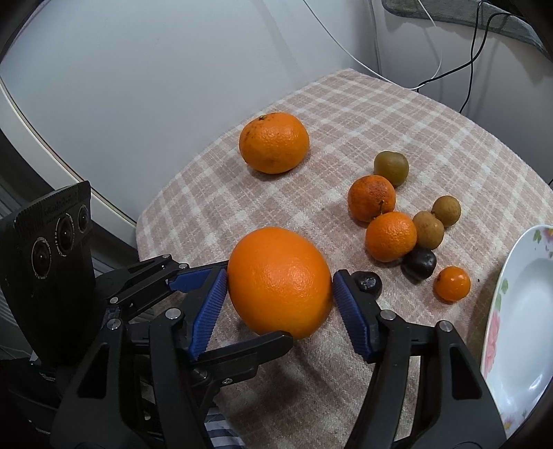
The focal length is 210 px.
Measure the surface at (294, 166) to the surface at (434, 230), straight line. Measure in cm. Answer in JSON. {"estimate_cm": 14.5}
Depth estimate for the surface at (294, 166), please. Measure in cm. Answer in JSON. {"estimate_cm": 21.4}
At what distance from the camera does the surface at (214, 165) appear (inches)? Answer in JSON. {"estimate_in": 10.7}
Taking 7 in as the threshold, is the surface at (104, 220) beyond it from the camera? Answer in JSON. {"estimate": true}
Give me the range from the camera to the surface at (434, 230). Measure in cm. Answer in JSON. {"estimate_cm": 12.0}
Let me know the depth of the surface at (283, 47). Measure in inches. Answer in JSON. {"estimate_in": 10.3}
